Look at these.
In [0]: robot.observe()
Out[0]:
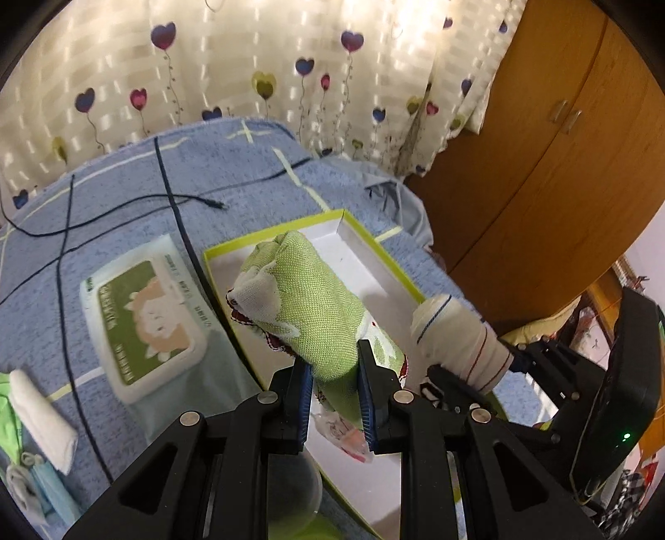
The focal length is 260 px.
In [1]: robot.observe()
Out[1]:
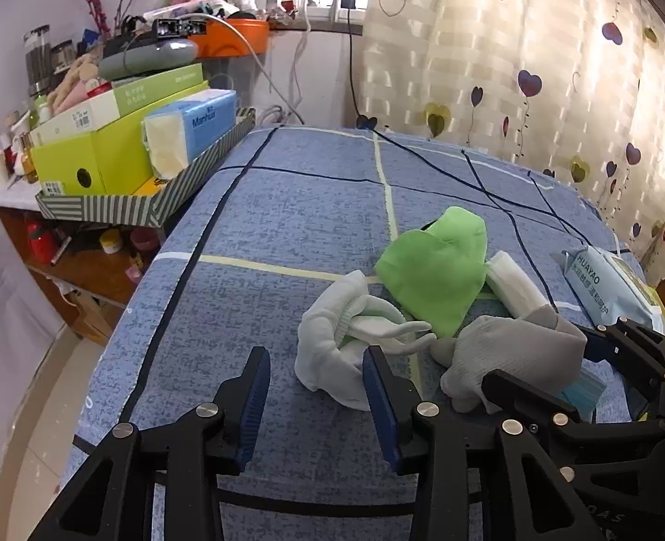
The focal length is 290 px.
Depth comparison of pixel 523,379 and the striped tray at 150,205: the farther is the striped tray at 150,205.
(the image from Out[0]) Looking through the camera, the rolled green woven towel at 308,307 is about 9.1 cm away.
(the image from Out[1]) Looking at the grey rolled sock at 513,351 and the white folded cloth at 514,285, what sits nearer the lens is the grey rolled sock.
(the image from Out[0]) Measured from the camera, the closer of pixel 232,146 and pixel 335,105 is pixel 232,146.
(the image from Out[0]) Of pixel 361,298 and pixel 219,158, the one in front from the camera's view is pixel 361,298.
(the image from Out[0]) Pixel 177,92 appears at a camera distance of 34.2 cm.
